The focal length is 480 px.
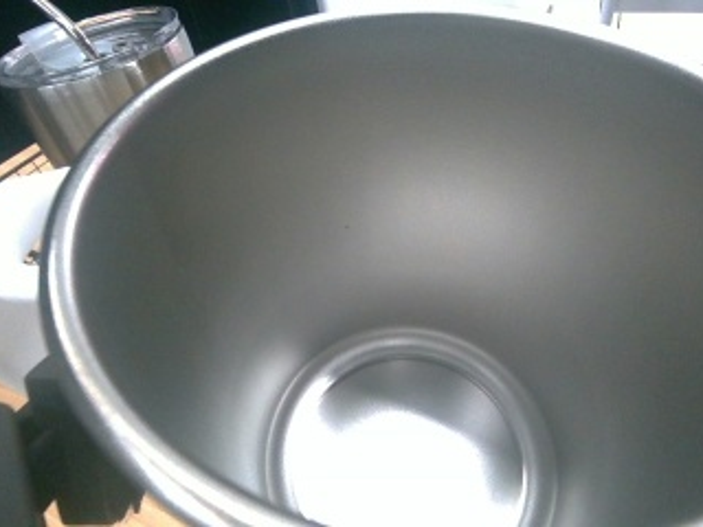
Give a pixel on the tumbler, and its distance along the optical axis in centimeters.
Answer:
(93, 75), 20.6 centimeters

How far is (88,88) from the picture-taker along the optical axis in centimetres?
20.8

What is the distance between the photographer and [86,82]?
0.678 ft

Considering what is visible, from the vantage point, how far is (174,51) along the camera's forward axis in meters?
0.225

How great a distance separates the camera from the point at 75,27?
23.0cm

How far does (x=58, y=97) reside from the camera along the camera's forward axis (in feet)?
0.680

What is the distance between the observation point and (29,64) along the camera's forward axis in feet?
0.730
